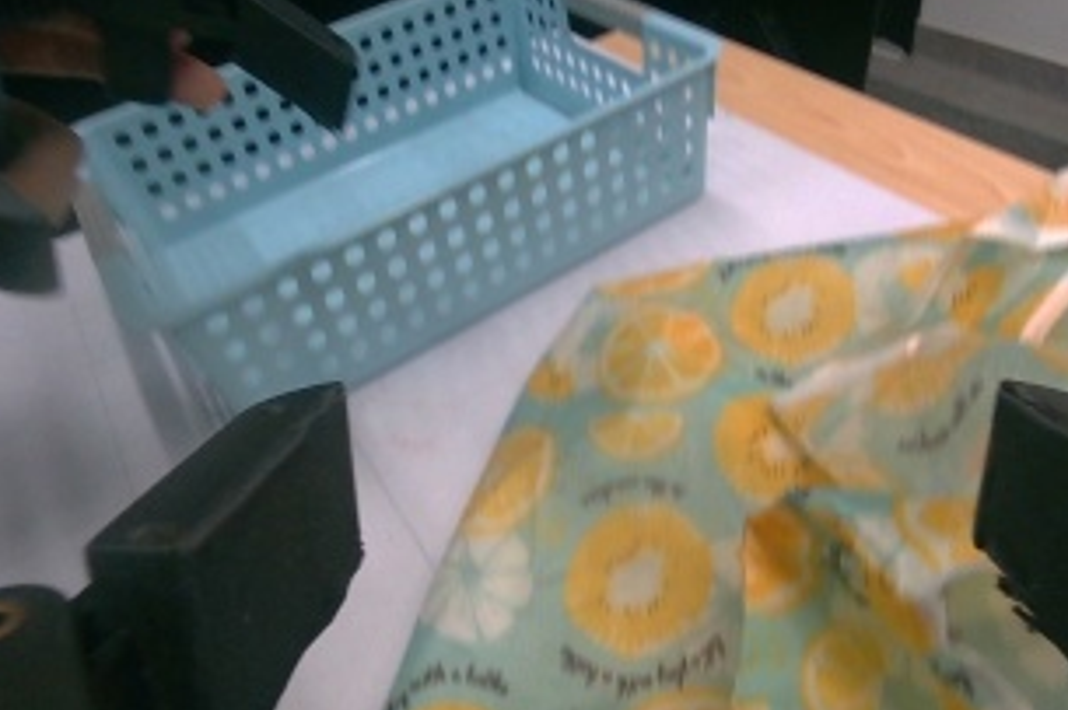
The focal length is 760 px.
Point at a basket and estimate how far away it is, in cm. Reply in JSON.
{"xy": [260, 278], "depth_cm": 29.4}
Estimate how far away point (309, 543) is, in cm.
8.2
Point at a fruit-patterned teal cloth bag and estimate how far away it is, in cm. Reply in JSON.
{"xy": [719, 624], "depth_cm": 23.1}
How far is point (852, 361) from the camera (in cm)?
26.1
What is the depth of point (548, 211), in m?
0.36
